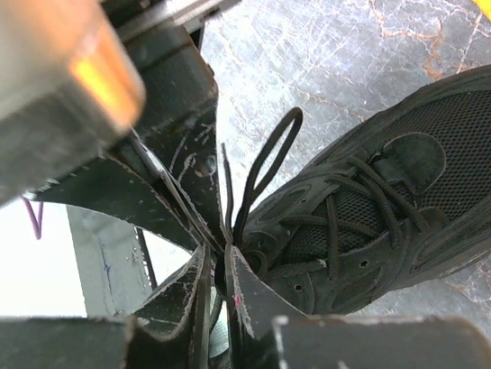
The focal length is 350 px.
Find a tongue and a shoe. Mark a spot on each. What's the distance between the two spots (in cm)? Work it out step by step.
Tongue: pixel (411, 160), depth ≈ 16.5 cm
Shoe: pixel (403, 202), depth ≈ 15.7 cm
Difference across the image ≈ 2.2 cm
Depth difference = 16.5 − 15.7 = 0.8 cm
Straight-line distance = √(difference across the image² + depth difference²) = √(2.2² + 0.8²) = 2.3 cm
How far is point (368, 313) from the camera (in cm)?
23.6
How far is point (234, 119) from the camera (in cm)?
32.9
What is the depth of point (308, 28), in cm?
29.4
